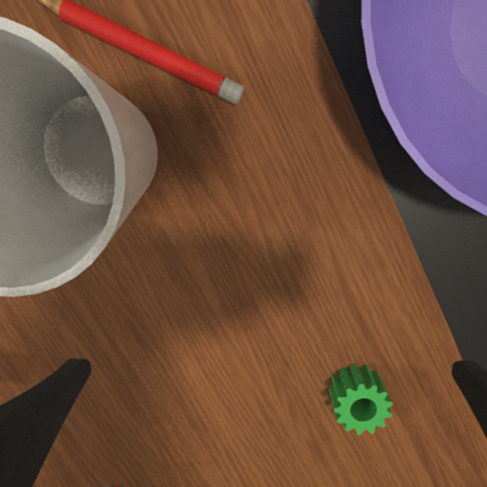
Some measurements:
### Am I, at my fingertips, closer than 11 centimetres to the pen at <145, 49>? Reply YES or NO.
NO

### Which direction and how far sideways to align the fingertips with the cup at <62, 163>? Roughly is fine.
The off-center distance of the cup at <62, 163> from the gripper centerline is 10 centimetres left.

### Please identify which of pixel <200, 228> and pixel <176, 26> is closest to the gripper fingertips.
Given pixel <200, 228> and pixel <176, 26>, the closer one to the gripper is pixel <200, 228>.

